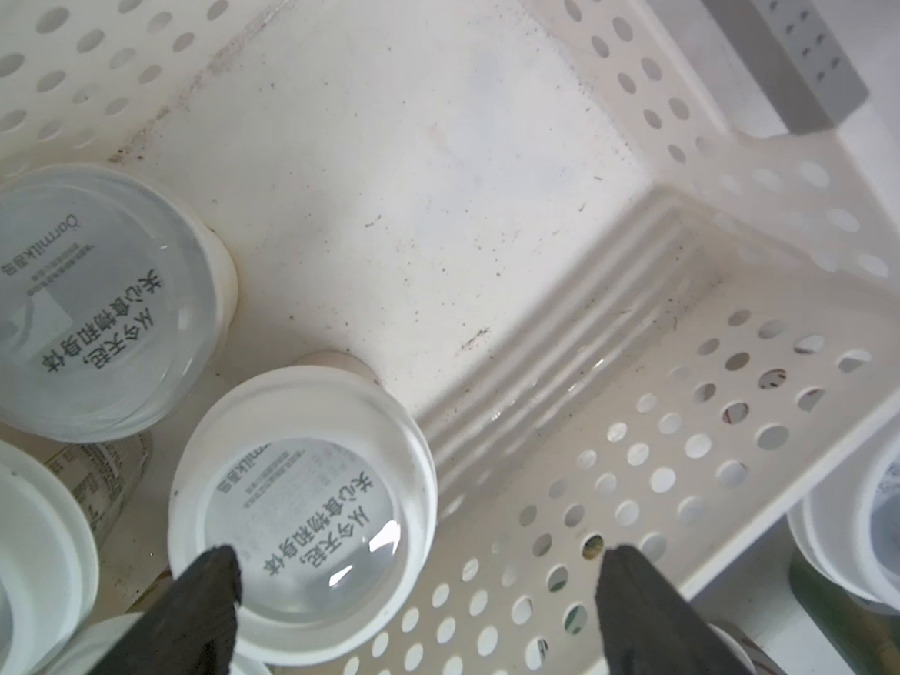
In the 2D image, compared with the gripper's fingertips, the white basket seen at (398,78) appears higher.
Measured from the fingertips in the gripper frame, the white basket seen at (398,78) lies 9 millimeters to the left, 63 millimeters up and 140 millimeters forward.
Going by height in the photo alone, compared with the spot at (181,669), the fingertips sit higher.
